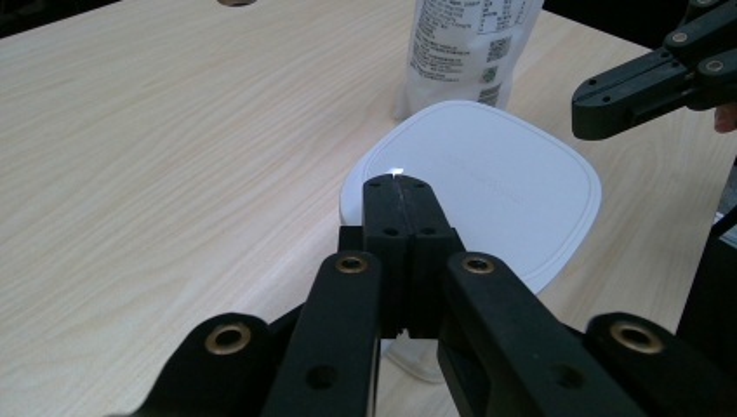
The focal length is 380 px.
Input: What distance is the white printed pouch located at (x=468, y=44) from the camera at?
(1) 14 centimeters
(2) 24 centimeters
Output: (2)
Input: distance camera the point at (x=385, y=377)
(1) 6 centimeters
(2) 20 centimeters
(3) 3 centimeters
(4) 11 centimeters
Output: (2)
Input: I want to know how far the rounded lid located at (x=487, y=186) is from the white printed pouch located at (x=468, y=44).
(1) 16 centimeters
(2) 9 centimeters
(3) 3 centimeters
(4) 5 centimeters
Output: (1)
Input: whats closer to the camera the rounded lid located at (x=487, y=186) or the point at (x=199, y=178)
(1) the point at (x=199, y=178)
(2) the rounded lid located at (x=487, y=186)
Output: (2)
